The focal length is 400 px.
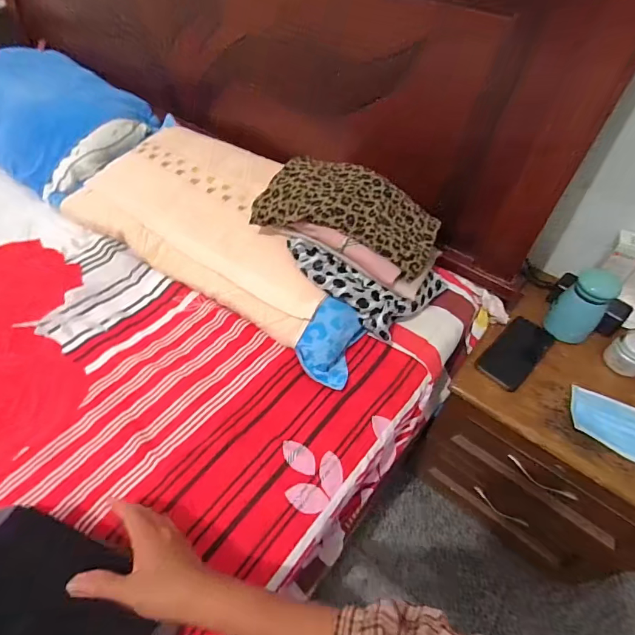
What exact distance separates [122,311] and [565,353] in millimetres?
799

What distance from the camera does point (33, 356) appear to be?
2.134 feet

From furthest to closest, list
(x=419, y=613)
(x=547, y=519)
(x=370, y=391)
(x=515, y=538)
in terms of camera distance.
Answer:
(x=515, y=538)
(x=547, y=519)
(x=370, y=391)
(x=419, y=613)

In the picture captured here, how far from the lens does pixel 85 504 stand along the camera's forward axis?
50.7 centimetres

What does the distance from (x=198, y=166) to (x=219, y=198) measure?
11.6 cm

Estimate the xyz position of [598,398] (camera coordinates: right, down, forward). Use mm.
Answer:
(455, 131, 652)

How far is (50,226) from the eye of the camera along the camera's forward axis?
849mm

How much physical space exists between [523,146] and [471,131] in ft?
0.38

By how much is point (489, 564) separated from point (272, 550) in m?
0.67

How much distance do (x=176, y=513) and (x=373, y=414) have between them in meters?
0.30

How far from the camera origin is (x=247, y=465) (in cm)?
55.5

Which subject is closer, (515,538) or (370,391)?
(370,391)

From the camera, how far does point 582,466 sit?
63.3 cm

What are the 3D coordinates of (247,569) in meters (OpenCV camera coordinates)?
(-0.085, 0.303, 0.486)

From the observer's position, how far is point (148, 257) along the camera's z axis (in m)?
0.76

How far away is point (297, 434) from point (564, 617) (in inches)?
30.32

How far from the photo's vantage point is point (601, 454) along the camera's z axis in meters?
0.63

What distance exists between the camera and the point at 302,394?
2.022 ft

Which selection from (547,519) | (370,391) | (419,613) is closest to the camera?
(419,613)

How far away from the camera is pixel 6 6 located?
4.584 ft

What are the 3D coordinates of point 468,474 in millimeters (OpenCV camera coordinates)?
(339, 353, 905)

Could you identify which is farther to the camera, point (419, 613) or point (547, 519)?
point (547, 519)

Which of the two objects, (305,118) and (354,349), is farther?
(305,118)
